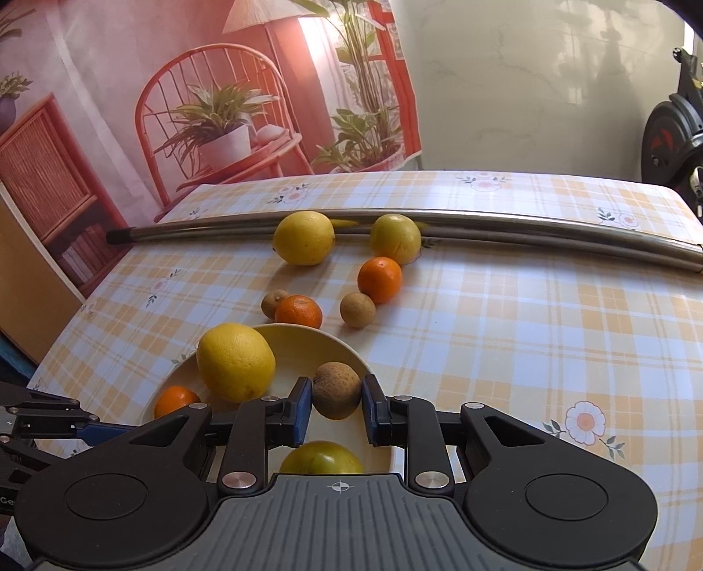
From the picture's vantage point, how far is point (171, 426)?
77mm

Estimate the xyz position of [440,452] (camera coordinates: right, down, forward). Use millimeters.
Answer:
(24, 33, 66)

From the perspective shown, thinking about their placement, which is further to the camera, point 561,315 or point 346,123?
point 346,123

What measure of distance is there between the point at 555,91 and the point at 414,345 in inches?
50.60

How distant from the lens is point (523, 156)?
1087 millimetres

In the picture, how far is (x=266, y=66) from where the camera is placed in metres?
0.671

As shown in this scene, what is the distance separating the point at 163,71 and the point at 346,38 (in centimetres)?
54.2

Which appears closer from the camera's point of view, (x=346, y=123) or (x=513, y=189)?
(x=513, y=189)

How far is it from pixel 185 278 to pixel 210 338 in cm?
21.6

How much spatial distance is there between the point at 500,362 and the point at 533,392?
3.3 cm

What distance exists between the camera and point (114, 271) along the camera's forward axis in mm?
487

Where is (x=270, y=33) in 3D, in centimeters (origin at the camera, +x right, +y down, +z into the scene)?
(-16.9, -71.3, 61.9)

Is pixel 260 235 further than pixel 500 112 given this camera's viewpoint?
No

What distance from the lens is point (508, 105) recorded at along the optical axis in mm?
960

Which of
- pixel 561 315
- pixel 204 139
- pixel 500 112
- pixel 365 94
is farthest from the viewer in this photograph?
pixel 500 112

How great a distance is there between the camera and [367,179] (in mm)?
442

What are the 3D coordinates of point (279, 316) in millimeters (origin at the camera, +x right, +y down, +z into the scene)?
(-45, 7, 256)

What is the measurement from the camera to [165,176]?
676 mm

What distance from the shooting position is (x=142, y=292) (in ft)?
1.321

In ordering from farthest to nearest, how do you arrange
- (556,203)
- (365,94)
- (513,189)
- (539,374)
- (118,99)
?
1. (365,94)
2. (118,99)
3. (513,189)
4. (556,203)
5. (539,374)

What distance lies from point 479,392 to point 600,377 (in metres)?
0.092

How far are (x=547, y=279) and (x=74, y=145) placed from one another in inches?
34.04

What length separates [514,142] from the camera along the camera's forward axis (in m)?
1.063
